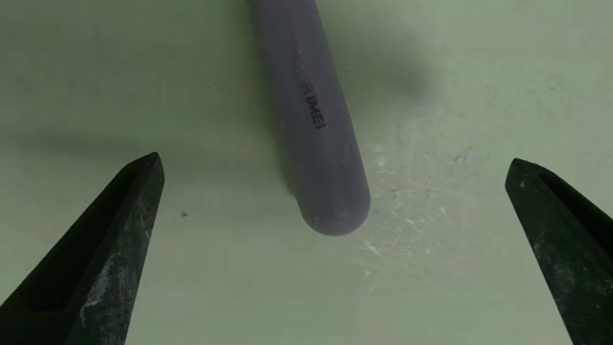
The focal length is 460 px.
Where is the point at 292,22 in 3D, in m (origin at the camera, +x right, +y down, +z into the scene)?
(-0.004, -0.042, 0.132)

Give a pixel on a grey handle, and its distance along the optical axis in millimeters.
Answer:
[309, 101], 136 millimeters

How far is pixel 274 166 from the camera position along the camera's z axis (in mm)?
161

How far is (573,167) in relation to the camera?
0.586 feet

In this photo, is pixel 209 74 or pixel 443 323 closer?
pixel 209 74

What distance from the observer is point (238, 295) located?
174mm

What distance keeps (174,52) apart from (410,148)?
86 mm

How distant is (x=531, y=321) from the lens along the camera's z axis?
198mm

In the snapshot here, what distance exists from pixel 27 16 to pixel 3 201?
2.41 inches

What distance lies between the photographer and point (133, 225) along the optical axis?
97 millimetres

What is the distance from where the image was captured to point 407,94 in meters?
0.161

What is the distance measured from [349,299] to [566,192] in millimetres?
100

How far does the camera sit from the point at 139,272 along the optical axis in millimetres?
103

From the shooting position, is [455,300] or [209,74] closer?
[209,74]

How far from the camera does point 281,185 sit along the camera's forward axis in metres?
0.164

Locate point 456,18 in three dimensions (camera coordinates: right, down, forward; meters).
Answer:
(0.050, -0.051, 0.156)

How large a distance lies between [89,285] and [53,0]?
101 millimetres

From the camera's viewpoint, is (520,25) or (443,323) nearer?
(520,25)
